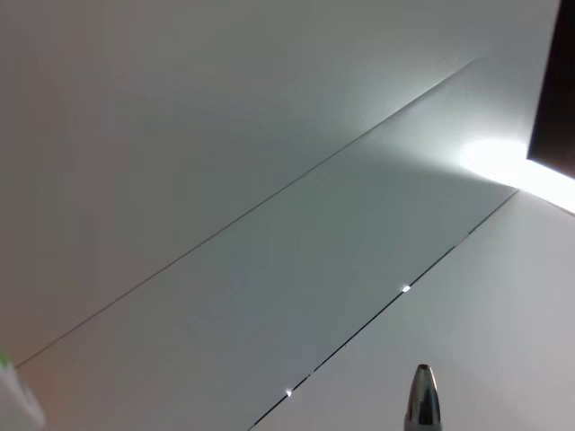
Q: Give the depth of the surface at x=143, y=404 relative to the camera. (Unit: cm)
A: 65.5 cm.
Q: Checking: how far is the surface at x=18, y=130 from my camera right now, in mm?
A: 397 mm.
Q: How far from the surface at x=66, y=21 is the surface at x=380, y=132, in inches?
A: 17.1 in.
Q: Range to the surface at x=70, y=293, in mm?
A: 502 mm.
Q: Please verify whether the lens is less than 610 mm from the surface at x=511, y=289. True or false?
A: False.
